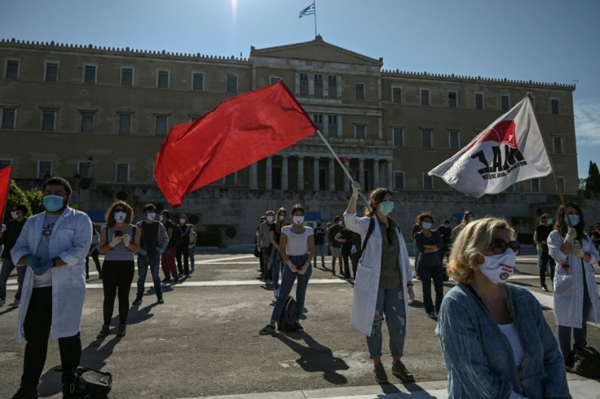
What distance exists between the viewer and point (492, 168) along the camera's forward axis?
208 inches

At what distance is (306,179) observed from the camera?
42.3m

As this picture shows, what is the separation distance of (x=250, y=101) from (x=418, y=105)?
43500 millimetres

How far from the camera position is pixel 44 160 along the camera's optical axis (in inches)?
1470

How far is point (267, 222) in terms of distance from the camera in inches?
419

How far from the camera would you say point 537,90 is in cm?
4844

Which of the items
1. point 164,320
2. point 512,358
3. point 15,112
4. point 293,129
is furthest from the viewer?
point 15,112

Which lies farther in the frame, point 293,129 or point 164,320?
point 164,320

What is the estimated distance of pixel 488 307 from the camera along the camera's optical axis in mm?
2109

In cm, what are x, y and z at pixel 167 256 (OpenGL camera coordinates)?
(-344, -149, -1041)

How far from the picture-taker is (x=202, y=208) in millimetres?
28141

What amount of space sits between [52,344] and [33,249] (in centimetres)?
213

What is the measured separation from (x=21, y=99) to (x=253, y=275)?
37114 millimetres

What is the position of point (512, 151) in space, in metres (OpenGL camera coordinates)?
(2.77, 0.63, -5.23)

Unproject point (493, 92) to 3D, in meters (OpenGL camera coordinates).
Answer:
(22.82, 12.63, -47.22)

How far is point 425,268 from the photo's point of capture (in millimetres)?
7004

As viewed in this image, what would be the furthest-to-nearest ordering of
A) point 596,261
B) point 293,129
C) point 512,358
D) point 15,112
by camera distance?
point 15,112, point 293,129, point 596,261, point 512,358

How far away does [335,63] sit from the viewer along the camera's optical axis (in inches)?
1700

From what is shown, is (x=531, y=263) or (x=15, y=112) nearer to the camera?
(x=531, y=263)

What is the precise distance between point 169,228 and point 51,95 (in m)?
36.1

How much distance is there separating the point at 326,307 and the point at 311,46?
3956cm

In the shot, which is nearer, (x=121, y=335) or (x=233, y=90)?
(x=121, y=335)

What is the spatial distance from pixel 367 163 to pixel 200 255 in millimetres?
27777
